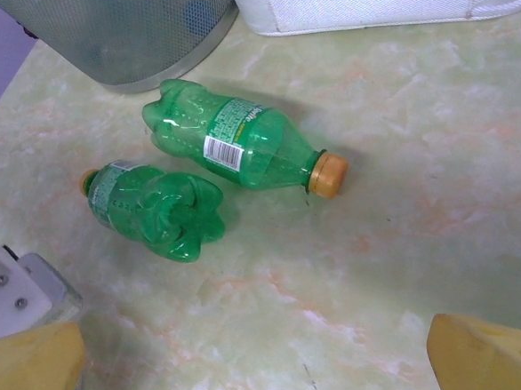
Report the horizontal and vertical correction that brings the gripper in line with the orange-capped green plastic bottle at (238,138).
left: 0.008 m; up: 0.013 m
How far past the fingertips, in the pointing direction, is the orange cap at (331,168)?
0.144 m
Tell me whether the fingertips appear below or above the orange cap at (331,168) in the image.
below
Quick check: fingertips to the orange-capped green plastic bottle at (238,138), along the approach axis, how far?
0.159 m
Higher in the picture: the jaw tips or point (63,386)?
the jaw tips
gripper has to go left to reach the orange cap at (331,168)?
nope
